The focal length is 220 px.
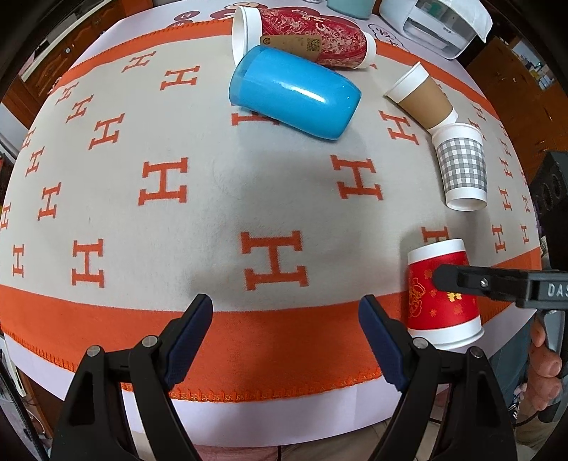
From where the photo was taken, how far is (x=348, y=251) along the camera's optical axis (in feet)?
0.578

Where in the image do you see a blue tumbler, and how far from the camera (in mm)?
(291,95), 146 mm

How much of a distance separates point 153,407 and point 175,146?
7.84 inches

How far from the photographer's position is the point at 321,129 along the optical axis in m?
0.165

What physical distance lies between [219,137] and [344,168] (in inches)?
4.69

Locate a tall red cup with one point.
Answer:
(305, 38)

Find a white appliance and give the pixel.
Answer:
(440,21)

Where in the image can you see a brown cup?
[422,99]

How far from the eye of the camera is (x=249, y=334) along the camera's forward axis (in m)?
0.153

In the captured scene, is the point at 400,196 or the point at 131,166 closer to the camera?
the point at 131,166

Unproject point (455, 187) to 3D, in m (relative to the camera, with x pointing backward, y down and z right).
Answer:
(-0.174, -0.057, 0.183)

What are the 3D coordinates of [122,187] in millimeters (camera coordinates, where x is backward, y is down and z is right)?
(-159, -50, -149)

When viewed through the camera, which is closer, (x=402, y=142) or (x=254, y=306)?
(x=254, y=306)

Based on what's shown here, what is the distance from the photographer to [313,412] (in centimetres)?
14.7

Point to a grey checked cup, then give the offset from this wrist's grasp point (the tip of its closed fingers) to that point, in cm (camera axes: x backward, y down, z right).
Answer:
(461, 166), offset (-3.3, -11.3, 19.0)

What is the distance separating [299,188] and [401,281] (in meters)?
0.126

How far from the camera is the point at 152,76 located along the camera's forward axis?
0.611ft

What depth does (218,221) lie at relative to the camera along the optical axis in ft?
0.545

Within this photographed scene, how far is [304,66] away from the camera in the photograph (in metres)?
0.138

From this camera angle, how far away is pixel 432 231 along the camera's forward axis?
0.637 feet

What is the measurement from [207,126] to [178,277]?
0.141 m

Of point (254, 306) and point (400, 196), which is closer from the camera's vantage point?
point (254, 306)

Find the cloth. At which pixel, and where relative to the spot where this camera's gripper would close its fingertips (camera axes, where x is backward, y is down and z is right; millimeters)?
(248, 319), offset (-25, 24, -26)
